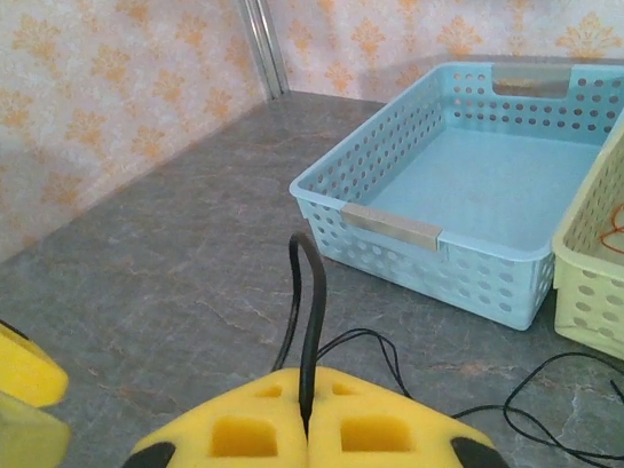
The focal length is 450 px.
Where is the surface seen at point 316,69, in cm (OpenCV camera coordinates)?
(0.8, -27.6, 74.1)

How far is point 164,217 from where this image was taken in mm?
558

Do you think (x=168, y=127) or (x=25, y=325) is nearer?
(x=25, y=325)

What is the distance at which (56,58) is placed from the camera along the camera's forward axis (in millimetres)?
566

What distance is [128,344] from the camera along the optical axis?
0.400 meters

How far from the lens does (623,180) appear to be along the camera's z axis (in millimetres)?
374

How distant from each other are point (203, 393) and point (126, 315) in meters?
0.138

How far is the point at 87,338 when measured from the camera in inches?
16.51

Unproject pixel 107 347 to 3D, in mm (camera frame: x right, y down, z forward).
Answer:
(-185, 102, 404)

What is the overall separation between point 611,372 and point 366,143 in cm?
27.8

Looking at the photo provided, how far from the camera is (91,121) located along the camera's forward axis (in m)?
0.620

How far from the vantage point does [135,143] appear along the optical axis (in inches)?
26.60

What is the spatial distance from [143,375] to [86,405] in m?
0.048

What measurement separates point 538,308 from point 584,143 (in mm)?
248

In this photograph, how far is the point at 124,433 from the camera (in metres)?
0.330

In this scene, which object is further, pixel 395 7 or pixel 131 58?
pixel 131 58

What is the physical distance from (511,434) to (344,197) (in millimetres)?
244

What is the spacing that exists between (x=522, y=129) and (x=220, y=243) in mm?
364

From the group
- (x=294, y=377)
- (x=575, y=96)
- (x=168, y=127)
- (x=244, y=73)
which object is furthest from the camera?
(x=244, y=73)

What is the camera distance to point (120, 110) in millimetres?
645

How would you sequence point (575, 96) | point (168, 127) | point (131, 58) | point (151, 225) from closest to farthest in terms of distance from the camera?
point (575, 96) → point (151, 225) → point (131, 58) → point (168, 127)

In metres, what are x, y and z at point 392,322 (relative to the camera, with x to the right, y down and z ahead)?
(0.063, 0.069, 0.354)

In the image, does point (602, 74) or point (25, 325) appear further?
point (25, 325)
